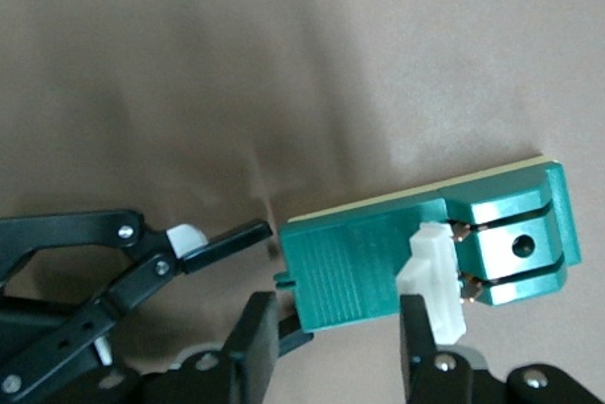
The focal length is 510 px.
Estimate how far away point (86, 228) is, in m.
0.18
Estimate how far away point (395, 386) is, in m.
0.24
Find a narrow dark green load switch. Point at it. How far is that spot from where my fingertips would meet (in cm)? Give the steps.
Where the fingertips would meet: pixel (335, 327), depth: about 16.4 cm
Narrow dark green load switch: pixel (507, 212), depth: about 18.5 cm
Ahead = object depth - fingertip depth = 18.5 - 16.4 = 2.1 cm
Right of the fingertips: about 6.1 cm
Down from the fingertips: about -3.4 cm
Total distance = sqrt(ahead^2 + right^2 + down^2) = sqrt(2.1^2 + 6.1^2 + (-3.4)^2) = 7.3 cm
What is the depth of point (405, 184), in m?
0.23
